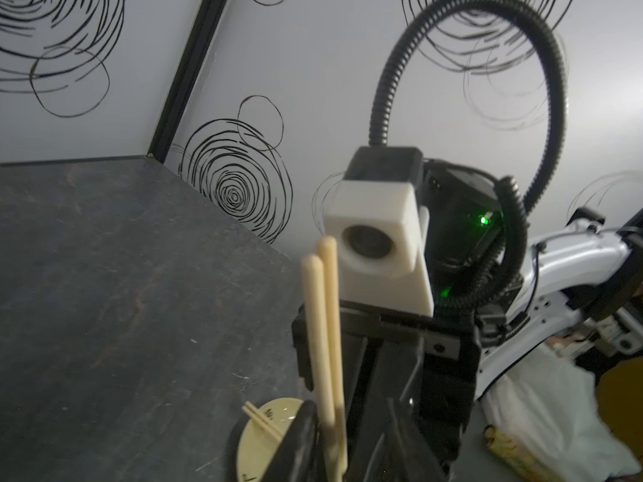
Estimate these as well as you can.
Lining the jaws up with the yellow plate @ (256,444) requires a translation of 4.4 inches left and 10.6 inches down.
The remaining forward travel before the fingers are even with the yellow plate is 5.7 inches.
